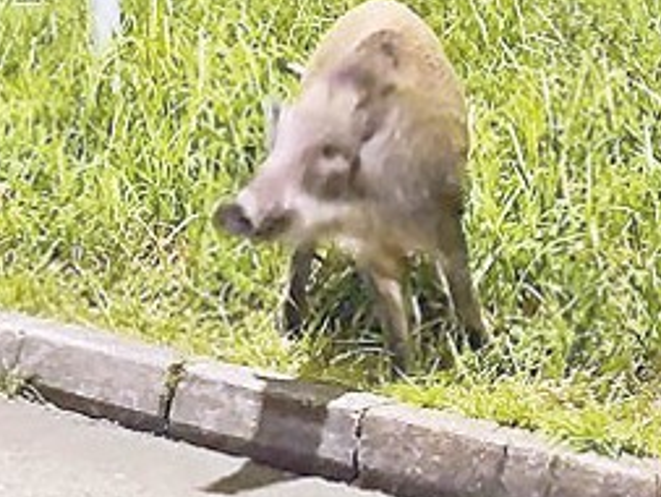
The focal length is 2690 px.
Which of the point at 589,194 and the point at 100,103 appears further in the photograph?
the point at 100,103

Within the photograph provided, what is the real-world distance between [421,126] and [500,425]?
2.66 feet

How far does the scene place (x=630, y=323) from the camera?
6.34 meters

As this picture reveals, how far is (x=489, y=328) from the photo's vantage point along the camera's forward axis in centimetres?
656

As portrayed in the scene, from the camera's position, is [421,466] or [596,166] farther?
[596,166]

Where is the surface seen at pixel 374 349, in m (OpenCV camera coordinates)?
(0.11, 0.25, 6.61)

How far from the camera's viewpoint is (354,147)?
631 cm

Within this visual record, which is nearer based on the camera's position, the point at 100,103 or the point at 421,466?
the point at 421,466

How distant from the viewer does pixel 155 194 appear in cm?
751

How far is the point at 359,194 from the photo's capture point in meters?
6.32

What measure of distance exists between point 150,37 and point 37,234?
1446 millimetres

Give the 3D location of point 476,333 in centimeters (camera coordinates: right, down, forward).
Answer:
(35, 20, 651)

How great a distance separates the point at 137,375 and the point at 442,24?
3.00 meters

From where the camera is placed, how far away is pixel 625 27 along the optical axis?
355 inches

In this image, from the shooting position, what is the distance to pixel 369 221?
636 centimetres

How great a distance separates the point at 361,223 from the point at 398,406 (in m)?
0.47

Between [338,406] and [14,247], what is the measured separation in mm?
1674

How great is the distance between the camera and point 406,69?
21.3 feet

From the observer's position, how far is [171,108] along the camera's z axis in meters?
8.16

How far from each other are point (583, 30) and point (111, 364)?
296 centimetres

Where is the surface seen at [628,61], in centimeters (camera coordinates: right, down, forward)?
(94, -59, 851)
